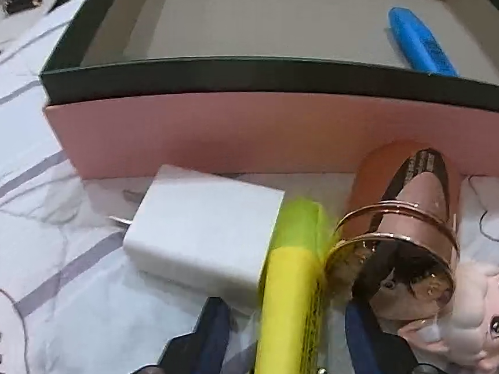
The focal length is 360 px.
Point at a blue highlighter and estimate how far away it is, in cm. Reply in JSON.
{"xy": [416, 41], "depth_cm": 19.9}
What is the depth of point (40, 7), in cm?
68.8
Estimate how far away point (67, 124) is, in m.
0.116
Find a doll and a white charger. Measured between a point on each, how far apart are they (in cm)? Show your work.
Doll: at (488, 313), depth ≈ 10.7 cm
White charger: at (201, 232), depth ≈ 11.8 cm
Gap across the image ≈ 10.3 cm
Depth gap = 11.8 - 10.7 = 1.1 cm
Total distance = sqrt(gap across the image^2 + depth gap^2) = sqrt(10.3^2 + 1.1^2) = 10.4 cm
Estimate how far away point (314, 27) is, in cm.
21.8
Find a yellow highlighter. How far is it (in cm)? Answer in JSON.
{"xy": [294, 279], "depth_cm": 10.9}
